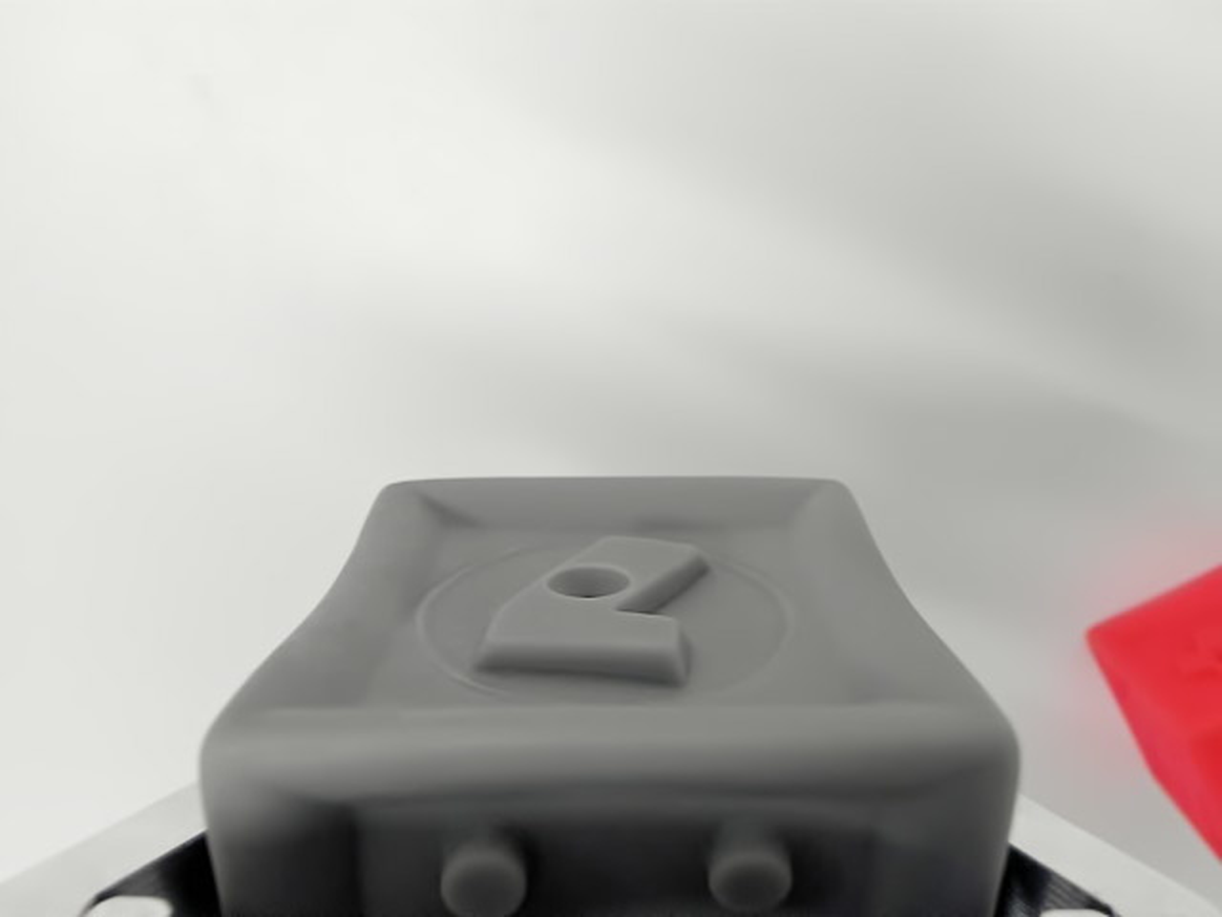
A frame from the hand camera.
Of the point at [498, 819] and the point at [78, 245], the point at [78, 245] is lower.
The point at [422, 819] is 19.1cm above the table.
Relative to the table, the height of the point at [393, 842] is 19.1cm.
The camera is 25.1cm above the table.
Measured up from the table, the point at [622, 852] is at 19.0cm.
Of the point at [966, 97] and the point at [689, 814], the point at [966, 97] is lower.
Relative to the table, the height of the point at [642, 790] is 19.0cm.
